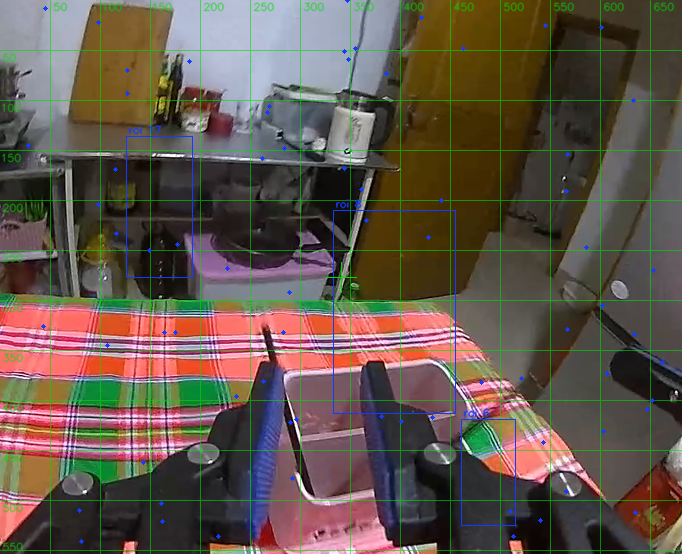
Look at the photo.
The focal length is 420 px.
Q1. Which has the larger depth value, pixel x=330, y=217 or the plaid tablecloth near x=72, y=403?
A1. pixel x=330, y=217

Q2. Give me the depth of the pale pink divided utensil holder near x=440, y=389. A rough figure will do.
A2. roughly 1 foot

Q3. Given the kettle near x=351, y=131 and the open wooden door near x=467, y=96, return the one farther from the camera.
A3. the open wooden door

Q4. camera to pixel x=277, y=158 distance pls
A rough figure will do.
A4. roughly 4 feet

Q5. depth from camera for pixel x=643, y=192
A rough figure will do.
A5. roughly 7 feet

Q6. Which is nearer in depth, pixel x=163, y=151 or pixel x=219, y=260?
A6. pixel x=163, y=151

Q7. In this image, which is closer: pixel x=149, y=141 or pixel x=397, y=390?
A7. pixel x=397, y=390

